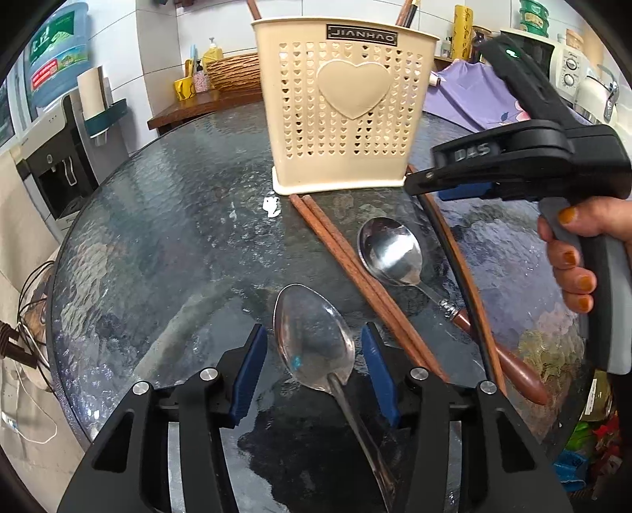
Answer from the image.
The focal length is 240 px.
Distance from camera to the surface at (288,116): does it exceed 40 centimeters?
no
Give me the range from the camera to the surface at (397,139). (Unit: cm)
18.4 centimeters
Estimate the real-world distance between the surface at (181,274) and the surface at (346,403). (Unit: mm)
140 millimeters
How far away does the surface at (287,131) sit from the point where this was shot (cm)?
16.8 centimeters
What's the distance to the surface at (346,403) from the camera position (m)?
0.103 meters
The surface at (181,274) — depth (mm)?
158 millimeters
